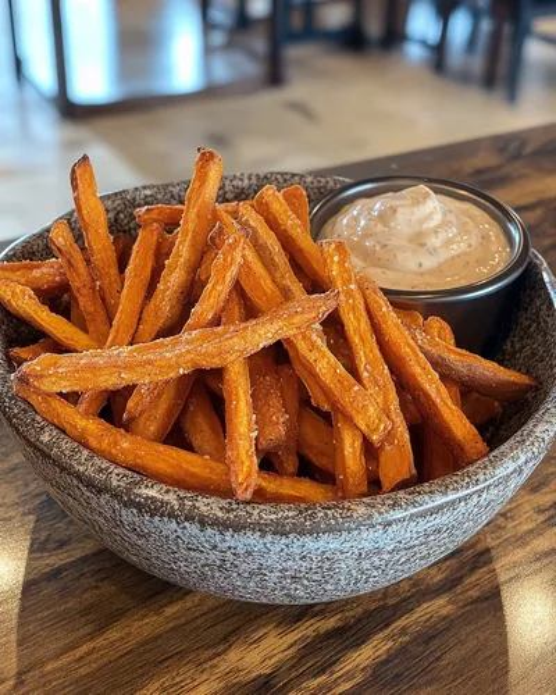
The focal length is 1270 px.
Prompt: Estimate the distance from the camera to the aioli sauce at x=420, y=239.
Response: Its depth is about 429 millimeters.

Prompt: The point at x=173, y=464 is it farther from camera than the black dipping cup? (Y/N)
Response: N

Prompt: Could you tell me how far apart the black dipping cup at x=448, y=302 and the point at x=495, y=255 really are?
Response: 39 millimeters or so.

